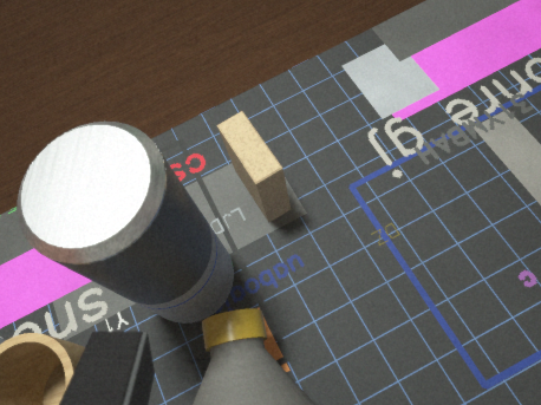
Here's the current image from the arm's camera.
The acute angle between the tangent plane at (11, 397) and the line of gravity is 2°.
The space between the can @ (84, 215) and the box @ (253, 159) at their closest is 3.0 centimeters.
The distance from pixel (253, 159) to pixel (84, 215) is 10.5 centimeters.
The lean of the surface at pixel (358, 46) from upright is 90°.
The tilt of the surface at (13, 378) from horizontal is 88°.
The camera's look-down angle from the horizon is 67°.
